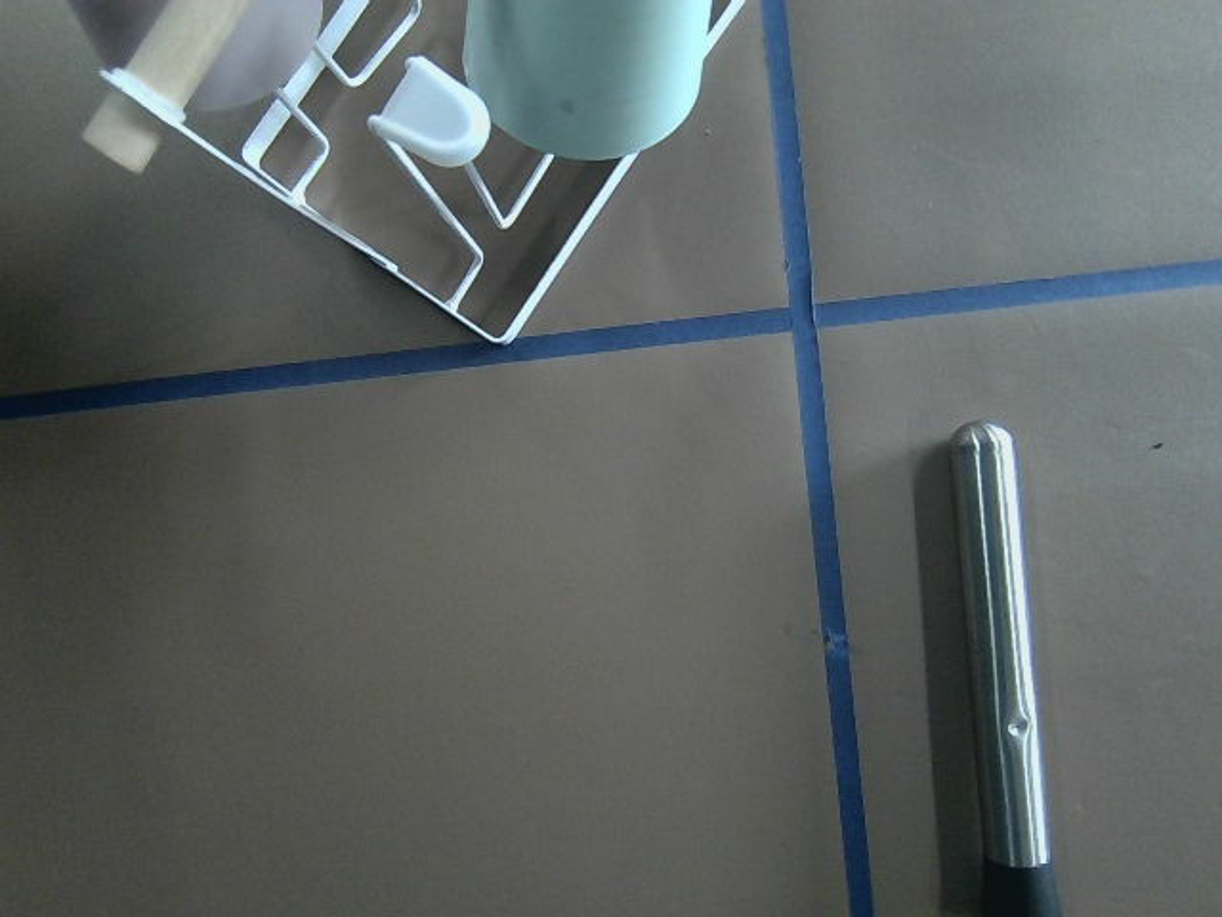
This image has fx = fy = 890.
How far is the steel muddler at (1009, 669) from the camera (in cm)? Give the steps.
Real size ≈ 2.4 cm
Opposite edges: (971, 672), (1034, 668)
Apparent size = √((1034 - 971)² + (672 - 668)²) = 63 px
Depth = focal length × real size / apparent size = 890 × 2.4 / 63 = 33.9 cm
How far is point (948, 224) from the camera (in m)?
0.357
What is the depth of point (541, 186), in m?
0.362
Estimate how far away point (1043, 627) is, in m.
0.361
